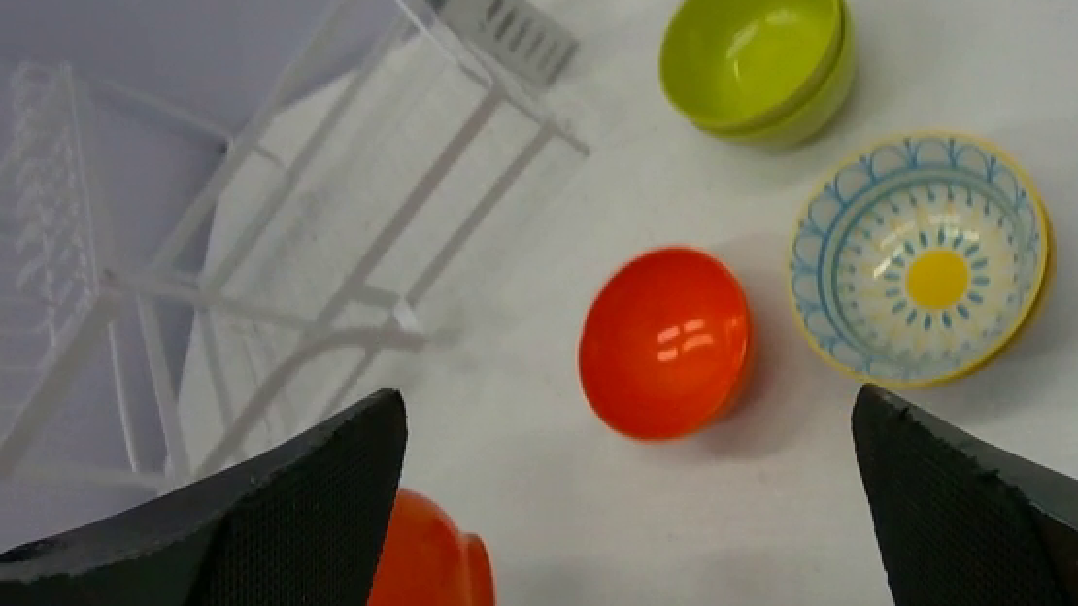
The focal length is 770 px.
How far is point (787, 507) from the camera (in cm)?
41.8
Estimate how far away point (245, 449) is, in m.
0.730
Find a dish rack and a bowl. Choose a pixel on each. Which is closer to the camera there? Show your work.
Dish rack: at (424, 131), depth: about 72.1 cm
Bowl: at (667, 327), depth: about 46.6 cm
Compare the depths: 46.6 < 72.1
Closer to the camera: bowl
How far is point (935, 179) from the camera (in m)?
0.378
